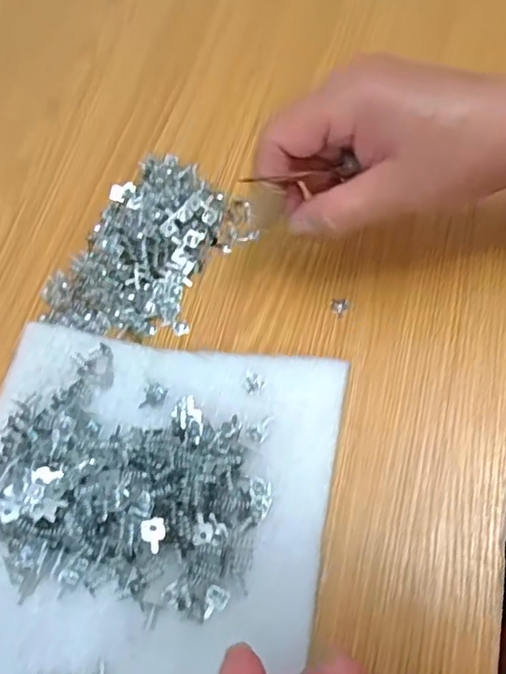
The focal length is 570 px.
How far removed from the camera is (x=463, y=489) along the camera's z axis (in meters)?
0.271

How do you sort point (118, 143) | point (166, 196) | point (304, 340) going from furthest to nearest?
1. point (118, 143)
2. point (166, 196)
3. point (304, 340)

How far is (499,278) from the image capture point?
1.056ft

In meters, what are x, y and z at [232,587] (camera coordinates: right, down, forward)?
(-0.009, 0.112, 0.252)

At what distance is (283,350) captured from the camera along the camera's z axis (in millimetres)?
319

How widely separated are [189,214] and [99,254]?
6.1 cm

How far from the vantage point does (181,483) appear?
10.30 inches

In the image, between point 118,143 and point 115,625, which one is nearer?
point 115,625

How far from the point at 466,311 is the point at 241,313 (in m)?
0.127

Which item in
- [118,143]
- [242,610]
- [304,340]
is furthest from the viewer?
[118,143]

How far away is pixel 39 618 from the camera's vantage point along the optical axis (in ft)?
0.854

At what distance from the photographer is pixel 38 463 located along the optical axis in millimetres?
276

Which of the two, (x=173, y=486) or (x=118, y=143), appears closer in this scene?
(x=173, y=486)

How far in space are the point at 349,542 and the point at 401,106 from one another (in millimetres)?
198

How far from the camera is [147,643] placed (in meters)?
0.248

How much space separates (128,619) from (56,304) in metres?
0.182

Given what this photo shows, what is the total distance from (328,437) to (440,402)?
0.061 m

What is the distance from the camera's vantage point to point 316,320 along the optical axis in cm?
32.5

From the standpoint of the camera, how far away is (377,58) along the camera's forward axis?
26.8 cm

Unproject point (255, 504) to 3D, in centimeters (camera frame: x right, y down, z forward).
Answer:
(0.1, 8.0, 26.8)

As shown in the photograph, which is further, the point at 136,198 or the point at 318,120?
the point at 136,198

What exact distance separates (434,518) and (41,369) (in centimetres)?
22.2

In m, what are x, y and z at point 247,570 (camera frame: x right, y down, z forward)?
(-0.002, 0.106, 0.254)
